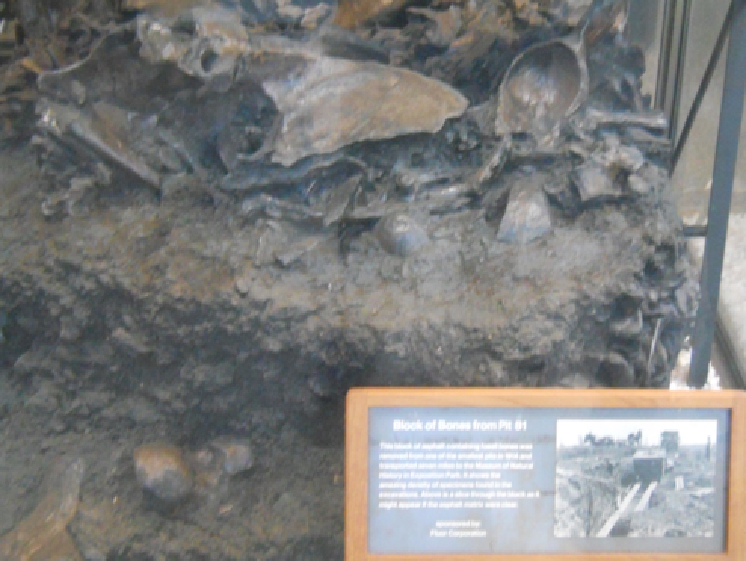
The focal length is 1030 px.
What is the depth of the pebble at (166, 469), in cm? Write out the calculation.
Edges: (162, 443), (162, 502)
Real size ~ 9.5 cm
Size in pixels = 502 - 443 = 59 px
Distance = focal length * real size / size in pixels = 1030 * 9.5 / 59 = 165.8 cm
